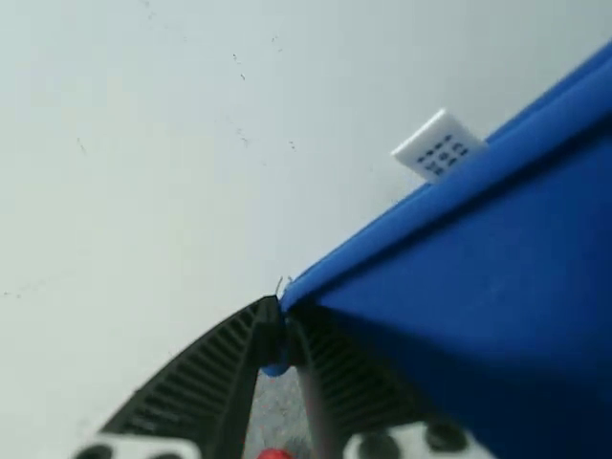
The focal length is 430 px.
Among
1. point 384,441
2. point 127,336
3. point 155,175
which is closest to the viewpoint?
point 384,441

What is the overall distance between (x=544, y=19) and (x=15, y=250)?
41.7cm

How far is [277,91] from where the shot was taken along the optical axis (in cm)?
30.9

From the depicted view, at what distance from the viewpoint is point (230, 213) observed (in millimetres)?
327

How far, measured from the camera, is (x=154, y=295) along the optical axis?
13.34 inches

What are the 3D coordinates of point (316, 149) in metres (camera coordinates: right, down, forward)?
(0.009, -0.061, 0.325)

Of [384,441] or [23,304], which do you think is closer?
[384,441]

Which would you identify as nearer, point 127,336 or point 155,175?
point 155,175

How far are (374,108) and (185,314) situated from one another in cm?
22.0

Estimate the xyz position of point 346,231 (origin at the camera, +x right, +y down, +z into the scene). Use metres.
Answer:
(0.034, 0.001, 0.352)

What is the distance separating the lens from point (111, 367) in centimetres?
36.2

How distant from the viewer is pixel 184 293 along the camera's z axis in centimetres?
34.2

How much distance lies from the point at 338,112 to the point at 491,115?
0.120 m

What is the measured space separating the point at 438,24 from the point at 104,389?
392 millimetres

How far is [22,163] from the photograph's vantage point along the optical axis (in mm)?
300

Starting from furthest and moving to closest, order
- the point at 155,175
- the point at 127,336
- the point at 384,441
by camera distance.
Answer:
1. the point at 127,336
2. the point at 155,175
3. the point at 384,441

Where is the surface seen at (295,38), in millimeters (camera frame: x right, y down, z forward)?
(-7, -131, 296)

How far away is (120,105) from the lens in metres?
0.297

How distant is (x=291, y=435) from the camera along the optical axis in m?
0.310

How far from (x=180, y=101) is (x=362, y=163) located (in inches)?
5.54

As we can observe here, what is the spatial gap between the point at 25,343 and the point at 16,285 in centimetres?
4.9

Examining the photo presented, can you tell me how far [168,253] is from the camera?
0.329 metres
